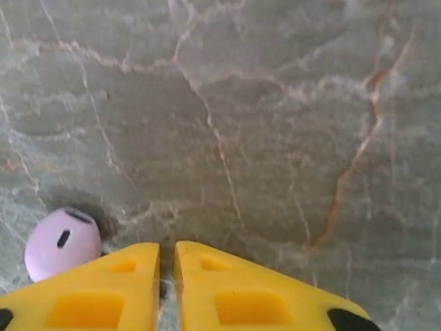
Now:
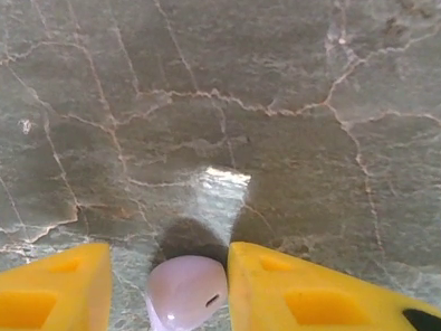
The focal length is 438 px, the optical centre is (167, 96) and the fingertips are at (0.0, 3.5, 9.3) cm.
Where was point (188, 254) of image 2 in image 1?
[66, 211]
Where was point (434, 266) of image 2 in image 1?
[293, 244]
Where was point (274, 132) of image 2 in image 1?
[130, 89]
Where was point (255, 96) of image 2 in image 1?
[110, 50]
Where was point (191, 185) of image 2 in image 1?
[63, 139]
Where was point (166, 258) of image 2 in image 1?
[48, 214]
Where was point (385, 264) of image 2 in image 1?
[247, 238]
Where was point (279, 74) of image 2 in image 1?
[129, 28]
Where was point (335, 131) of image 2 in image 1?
[185, 90]
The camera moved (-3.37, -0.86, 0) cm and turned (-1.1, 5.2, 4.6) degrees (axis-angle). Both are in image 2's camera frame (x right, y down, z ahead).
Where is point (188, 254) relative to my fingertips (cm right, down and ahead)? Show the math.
In image 1: (66, 211)
Lens distortion: small
With the camera's turn undone = (66, 211) rotated by (1.1, -5.2, -4.6) degrees = (33, 214)
Parallax in x = 33 - 188 = -155 px
Pixels from centre = 33 - 167 = -134 px
Depth = (focal length * move right - pixels from centre * move ahead) / parallax = (438 * (-3.37) - (-134) * 0) / (-155) = (-1476.06 - 0) / (-155) = -1476.06 / (-155) = 9.5 cm
Right of the camera = (x - centre x) * depth / focal length = (188 - 167) * 9.5 / 438 = 0.5 cm
Down from the camera = (y - centre y) * depth / focal length = (254 - 96) * 9.5 / 438 = 3.4 cm
From the fingertips = (right, down, depth) - fingertips = (0.5, 3.4, 9.5) - (0.0, 3.5, 9.3) = (0.5, -0.1, 0.2) cm
Would closing now pinch that exact spot? yes
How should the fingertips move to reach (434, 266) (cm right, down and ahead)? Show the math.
In image 1: (293, 244)
Lens distortion: small
With the camera's turn undone = (293, 244) rotated by (1.1, -5.2, -4.6) degrees = (261, 223)
Parallax in x = 261 - 434 = -173 px
Pixels from centre = 261 - 167 = 94 px
Depth = (focal length * move right - pixels from centre * move ahead) / parallax = (438 * (-3.37) - 94 * 0) / (-173) = (-1476.06 - 0) / (-173) = -1476.06 / (-173) = 8.5 cm
Right of the camera = (x - centre x) * depth / focal length = (434 - 167) * 8.5 / 438 = 5.2 cm
Down from the camera = (y - centre y) * depth / focal length = (266 - 96) * 8.5 / 438 = 3.3 cm
From the fingertips = (right, down, depth) - fingertips = (5.2, 3.3, 8.5) - (0.0, 3.5, 9.3) = (5.2, -0.2, -0.8) cm
Would closing now pinch that exact spot? no
